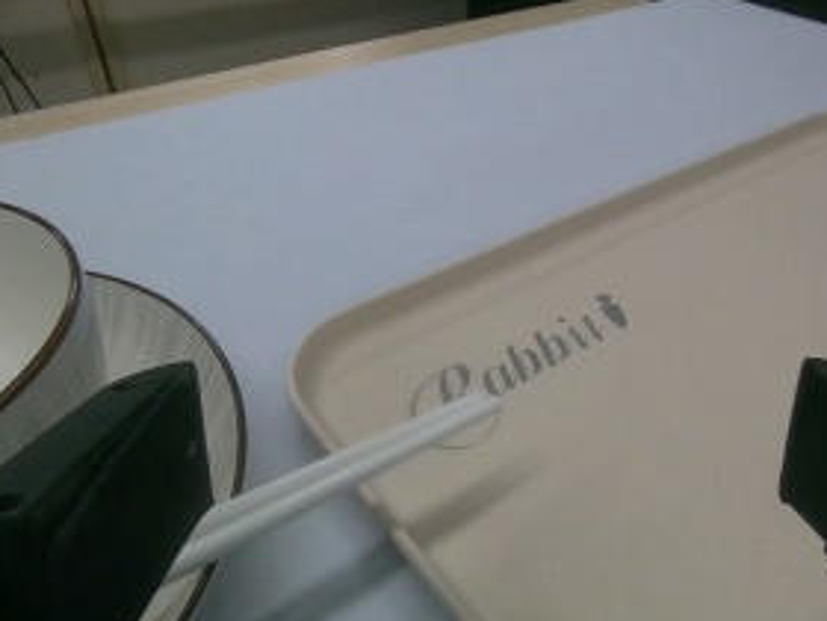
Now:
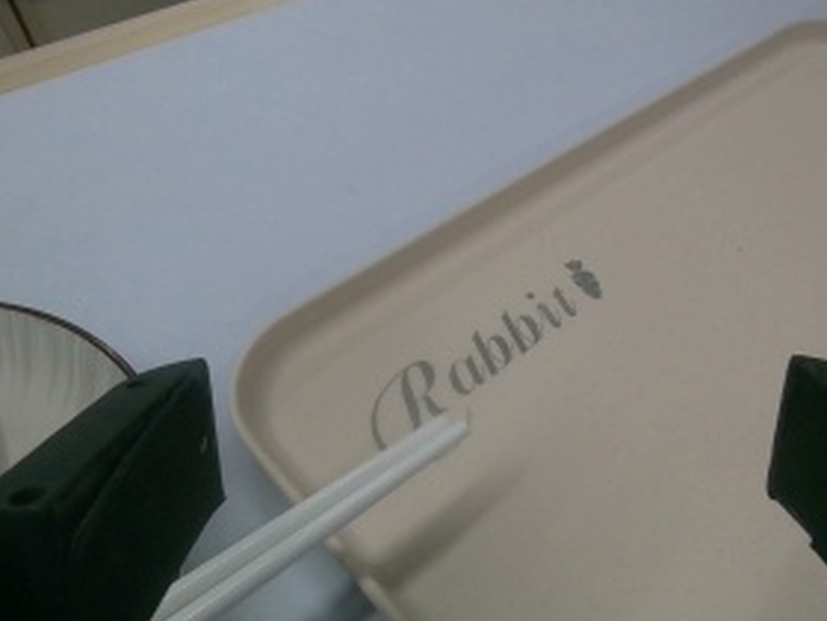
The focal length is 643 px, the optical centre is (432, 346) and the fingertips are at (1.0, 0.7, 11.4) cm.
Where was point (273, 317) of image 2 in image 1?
[329, 313]
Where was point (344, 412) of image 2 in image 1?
[386, 400]
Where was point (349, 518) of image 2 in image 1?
[382, 469]
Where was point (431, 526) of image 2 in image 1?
[460, 499]
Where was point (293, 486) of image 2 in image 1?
[338, 448]
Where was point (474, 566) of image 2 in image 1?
[497, 537]
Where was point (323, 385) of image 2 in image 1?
[369, 376]
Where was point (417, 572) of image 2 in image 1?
[446, 536]
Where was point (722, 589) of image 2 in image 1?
[729, 579]
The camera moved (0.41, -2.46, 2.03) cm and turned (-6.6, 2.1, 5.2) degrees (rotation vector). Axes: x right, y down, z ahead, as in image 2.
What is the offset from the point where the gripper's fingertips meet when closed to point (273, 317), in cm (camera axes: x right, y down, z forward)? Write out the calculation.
Match in image 1: (329, 313)
Lens distortion: small
With the camera's turn undone = (329, 313) rotated by (6.6, -2.1, -5.2) degrees = (297, 248)
Shift in y = 248 - 317 = -69 px
Pixels from centre = 248 - 346 = -98 px
Depth = (focal length * move down - pixels from centre * move ahead) / shift = (643 * (-2.46) - (-98) * 2.03) / (-69) = (-1581.78 - (-198.94)) / (-69) = -1382.84 / (-69) = 20.0 cm
Right of the camera = (x - centre x) * depth / focal length = (273 - 432) * 20.0 / 643 = -4.9 cm
Down from the camera = (y - centre y) * depth / focal length = (317 - 346) * 20.0 / 643 = -0.9 cm
From the fingertips = (right, down, depth) - fingertips = (-4.9, -0.9, 20.0) - (1.0, 0.7, 11.4) = (-5.9, -1.6, 8.6) cm
Would the fingertips close on that exact spot? no
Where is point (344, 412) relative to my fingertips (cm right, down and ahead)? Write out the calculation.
Match in image 1: (386, 400)
Lens distortion: small
With the camera's turn undone = (386, 400) rotated by (6.6, -2.1, -5.2) degrees = (364, 331)
Shift in y = 331 - 412 = -81 px
Pixels from centre = 331 - 346 = -15 px
Depth = (focal length * move down - pixels from centre * move ahead) / shift = (643 * (-2.46) - (-15) * 2.03) / (-81) = (-1581.78 - (-30.45)) / (-81) = -1551.33 / (-81) = 19.2 cm
Right of the camera = (x - centre x) * depth / focal length = (344 - 432) * 19.2 / 643 = -2.6 cm
Down from the camera = (y - centre y) * depth / focal length = (412 - 346) * 19.2 / 643 = 2.0 cm
From the fingertips = (right, down, depth) - fingertips = (-2.6, 2.0, 19.2) - (1.0, 0.7, 11.4) = (-3.6, 1.3, 7.8) cm
Would the fingertips close on that exact spot? no
